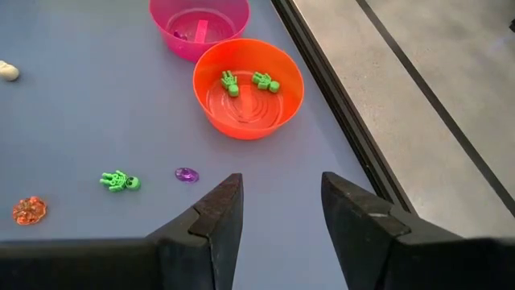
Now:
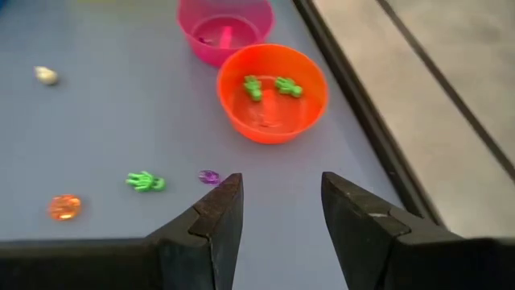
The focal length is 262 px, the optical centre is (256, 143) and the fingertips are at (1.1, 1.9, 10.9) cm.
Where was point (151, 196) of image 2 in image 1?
[125, 196]
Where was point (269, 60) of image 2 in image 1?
[246, 55]
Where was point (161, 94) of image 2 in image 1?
[133, 90]
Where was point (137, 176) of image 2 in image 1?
[111, 176]
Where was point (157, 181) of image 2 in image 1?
[131, 180]
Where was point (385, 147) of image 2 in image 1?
[361, 141]
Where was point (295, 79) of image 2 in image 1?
[272, 74]
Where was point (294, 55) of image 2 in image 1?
[271, 50]
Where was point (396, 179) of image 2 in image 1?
[371, 172]
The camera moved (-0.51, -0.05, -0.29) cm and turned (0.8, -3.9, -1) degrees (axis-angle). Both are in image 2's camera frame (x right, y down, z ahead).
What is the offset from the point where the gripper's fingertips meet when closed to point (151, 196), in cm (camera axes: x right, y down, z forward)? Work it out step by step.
Match in image 1: (125, 196)
Lens distortion: small
With the camera's turn undone = (125, 196) rotated by (-0.8, 3.9, 1) degrees = (145, 196)
Parallax in x = 145 - 151 = -6 px, too small to triangulate
Depth by eye ≈ 26.1 cm
Right of the camera = (x - centre x) * depth / focal length = (151 - 256) * 26.1 / 262 = -10.5 cm
Down from the camera = (y - centre y) * depth / focal length = (196 - 143) * 26.1 / 262 = 5.3 cm
Offset = (right, down, depth) - fingertips = (-10.5, 5.3, 26.1) - (1.1, 1.9, 10.9) = (-11.6, 3.4, 15.2) cm
Between the fingers? no
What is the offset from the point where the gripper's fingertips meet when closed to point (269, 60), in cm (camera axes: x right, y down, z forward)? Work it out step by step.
Match in image 1: (246, 55)
Lens distortion: small
With the camera's turn undone = (246, 55) rotated by (-0.8, 3.9, 1) degrees = (265, 59)
Parallax in x = 265 - 269 = -4 px, too small to triangulate
Depth by eye ≈ 31.5 cm
Right of the camera = (x - centre x) * depth / focal length = (269 - 256) * 31.5 / 262 = 1.6 cm
Down from the camera = (y - centre y) * depth / focal length = (60 - 143) * 31.5 / 262 = -10.0 cm
Offset = (right, down, depth) - fingertips = (1.6, -10.0, 31.5) - (1.1, 1.9, 10.9) = (0.5, -11.9, 20.6) cm
Between the fingers? no
